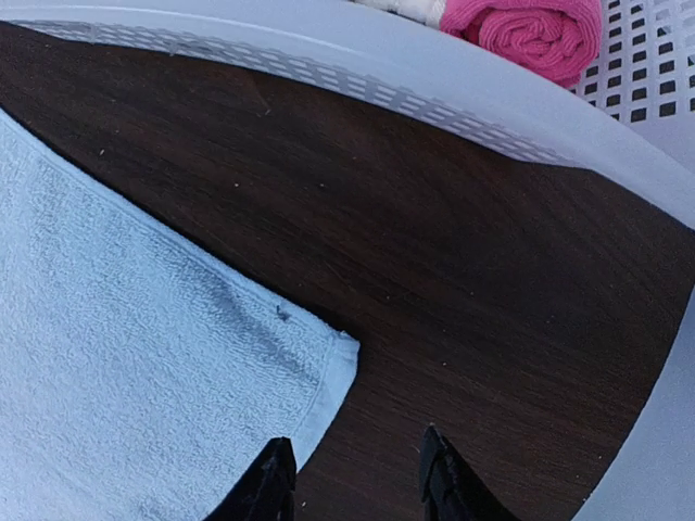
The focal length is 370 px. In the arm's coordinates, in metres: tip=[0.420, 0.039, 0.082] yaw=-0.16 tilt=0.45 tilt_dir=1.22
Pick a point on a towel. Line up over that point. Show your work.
Towel: pixel (153, 368)
Going straight down, the gripper lands at: (344, 383)
Error right in the image ≈ -0.092 m
Error up in the image ≈ 0.004 m
Image right, in the arm's axes = (cos(yaw), sin(yaw)) = (cos(-0.16), sin(-0.16)) = (0.987, -0.159)
Image up, in the arm's axes = (-sin(yaw), cos(yaw)) = (0.159, 0.987)
Move = error right × image right + error up × image up = -0.092 × (0.987, -0.159) + 0.004 × (0.159, 0.987) = (-0.090, 0.019) m
Target = tip + move = (0.420, 0.039) + (-0.090, 0.019) = (0.330, 0.058) m
Length of the move = √((-0.090)² + 0.019²) = 0.092 m
Lined up before moving (within 0.02 m)? 0.092 ≥ 0.02, so no
